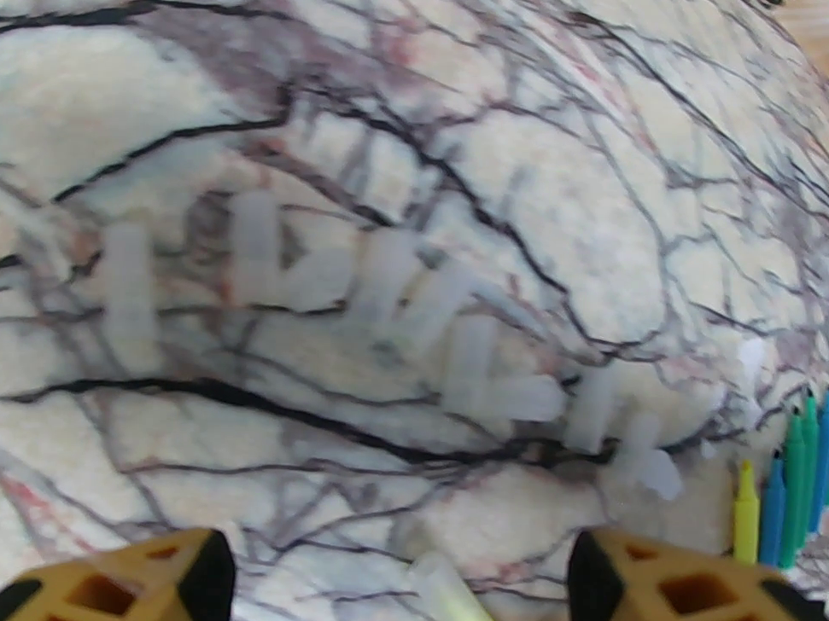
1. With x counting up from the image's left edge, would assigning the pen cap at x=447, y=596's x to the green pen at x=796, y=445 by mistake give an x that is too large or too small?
Too small.
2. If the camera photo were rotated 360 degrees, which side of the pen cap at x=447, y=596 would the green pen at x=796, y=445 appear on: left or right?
Right.
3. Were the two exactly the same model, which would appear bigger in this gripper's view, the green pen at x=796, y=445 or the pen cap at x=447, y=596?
The pen cap.
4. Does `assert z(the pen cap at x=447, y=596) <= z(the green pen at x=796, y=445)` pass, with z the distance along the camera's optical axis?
Yes.
